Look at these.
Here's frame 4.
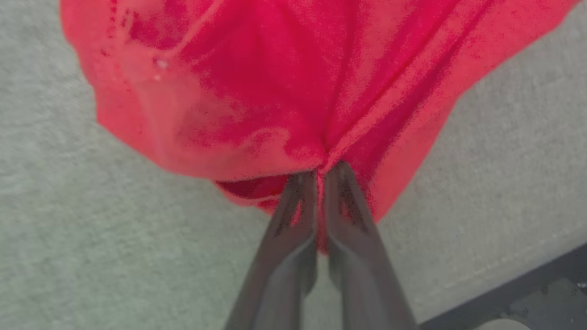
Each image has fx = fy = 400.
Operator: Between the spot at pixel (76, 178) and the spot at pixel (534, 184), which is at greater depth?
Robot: The spot at pixel (534, 184)
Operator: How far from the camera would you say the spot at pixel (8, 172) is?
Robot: Approximately 4.9 in
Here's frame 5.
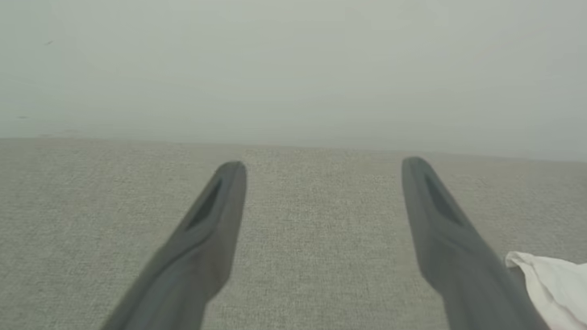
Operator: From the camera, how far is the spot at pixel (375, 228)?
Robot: Approximately 12.2 in
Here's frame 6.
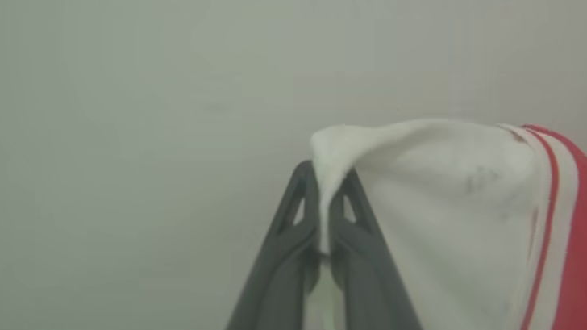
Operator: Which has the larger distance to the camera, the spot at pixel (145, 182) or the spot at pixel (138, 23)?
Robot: The spot at pixel (145, 182)
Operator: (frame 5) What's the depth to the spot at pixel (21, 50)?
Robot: Approximately 21.0 in
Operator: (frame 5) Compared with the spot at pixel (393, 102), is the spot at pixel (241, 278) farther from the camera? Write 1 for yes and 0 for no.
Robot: 0
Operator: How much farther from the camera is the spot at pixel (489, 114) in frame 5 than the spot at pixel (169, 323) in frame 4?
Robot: 17.6 in
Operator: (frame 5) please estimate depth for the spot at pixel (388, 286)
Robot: Approximately 10.3 in
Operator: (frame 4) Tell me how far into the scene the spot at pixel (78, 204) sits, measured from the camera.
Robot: Approximately 5.0 in
